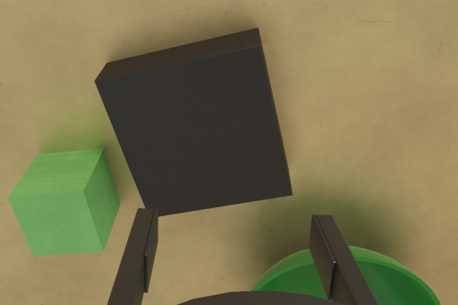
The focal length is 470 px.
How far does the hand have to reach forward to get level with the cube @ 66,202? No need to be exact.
Approximately 5 in

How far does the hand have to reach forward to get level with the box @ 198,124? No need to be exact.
Approximately 5 in

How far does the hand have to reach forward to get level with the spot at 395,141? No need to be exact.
Approximately 6 in

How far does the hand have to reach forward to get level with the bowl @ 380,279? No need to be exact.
Approximately 7 in

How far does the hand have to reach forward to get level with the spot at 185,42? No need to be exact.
Approximately 6 in

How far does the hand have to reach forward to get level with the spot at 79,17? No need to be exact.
Approximately 6 in

